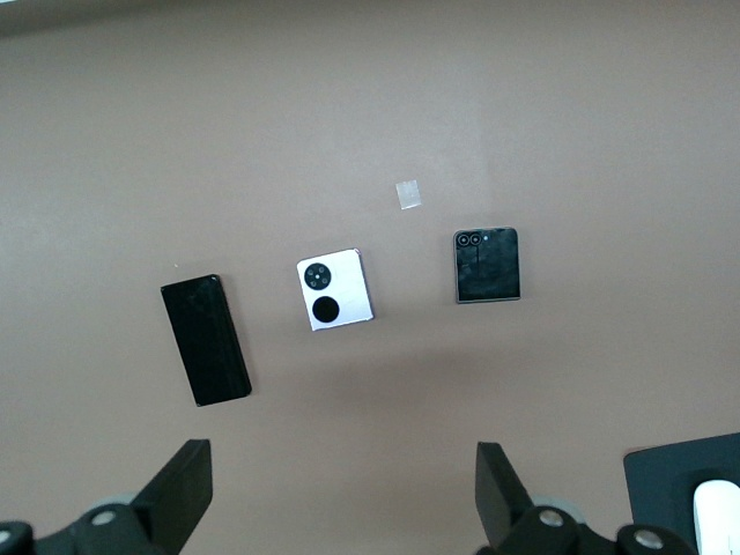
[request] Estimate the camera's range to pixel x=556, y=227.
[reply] Around 20.3 inches
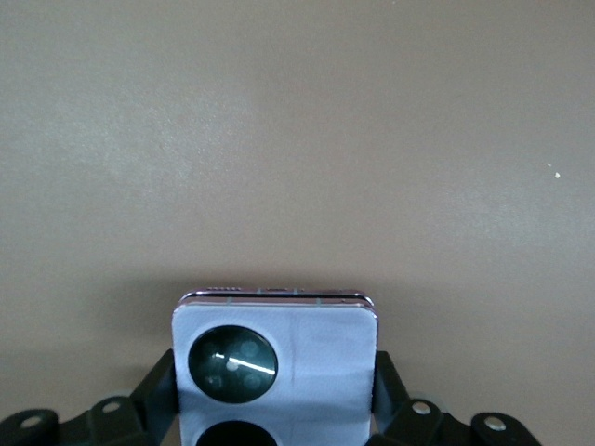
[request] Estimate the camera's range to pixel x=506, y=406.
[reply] Around 8.2 inches
